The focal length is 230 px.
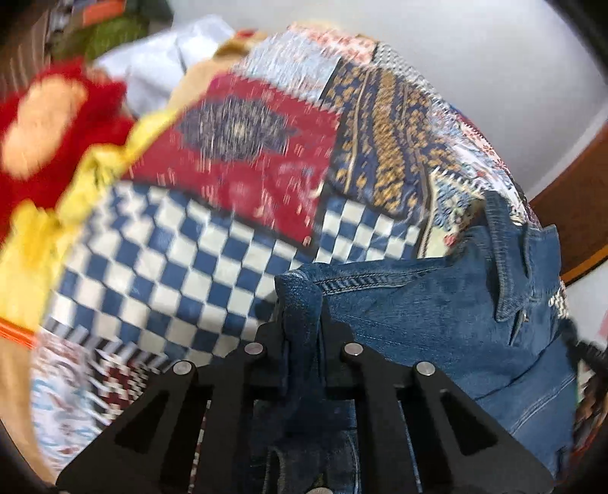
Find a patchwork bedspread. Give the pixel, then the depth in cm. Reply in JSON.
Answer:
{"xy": [182, 258], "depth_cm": 11.9}

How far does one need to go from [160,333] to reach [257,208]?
0.328 ft

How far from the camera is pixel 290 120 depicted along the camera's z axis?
8.75 inches

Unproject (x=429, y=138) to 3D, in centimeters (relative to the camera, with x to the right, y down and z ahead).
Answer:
(17.3, -14.7, 26.5)

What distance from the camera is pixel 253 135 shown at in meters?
0.192

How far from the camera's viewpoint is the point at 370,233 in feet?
0.592

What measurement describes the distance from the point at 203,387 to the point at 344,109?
0.312 m

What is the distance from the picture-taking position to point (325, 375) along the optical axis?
69 mm

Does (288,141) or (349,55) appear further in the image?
(349,55)

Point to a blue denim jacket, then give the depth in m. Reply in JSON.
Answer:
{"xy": [436, 311], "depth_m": 0.138}

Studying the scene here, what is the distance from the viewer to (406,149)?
221 mm

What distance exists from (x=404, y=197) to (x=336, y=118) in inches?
5.15

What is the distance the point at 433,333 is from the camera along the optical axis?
129 mm

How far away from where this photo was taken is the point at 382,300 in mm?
144

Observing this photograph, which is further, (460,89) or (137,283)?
(460,89)

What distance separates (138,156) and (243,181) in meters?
0.091

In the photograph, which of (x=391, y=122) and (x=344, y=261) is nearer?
(x=344, y=261)

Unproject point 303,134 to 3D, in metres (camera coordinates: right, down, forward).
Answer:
(-0.001, -0.106, 0.207)

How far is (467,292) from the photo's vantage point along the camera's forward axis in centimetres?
14.6
